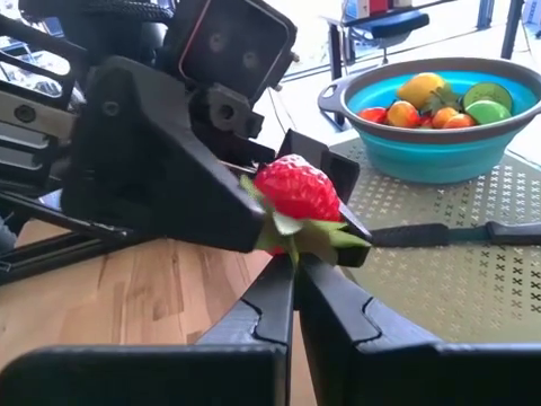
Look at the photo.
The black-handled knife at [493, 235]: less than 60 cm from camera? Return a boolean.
true
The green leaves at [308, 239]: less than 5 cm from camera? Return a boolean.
false
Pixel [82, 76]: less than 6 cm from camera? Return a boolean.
false
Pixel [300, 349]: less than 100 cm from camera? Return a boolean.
true
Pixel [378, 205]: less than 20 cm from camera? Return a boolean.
false
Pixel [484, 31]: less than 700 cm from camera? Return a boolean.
true
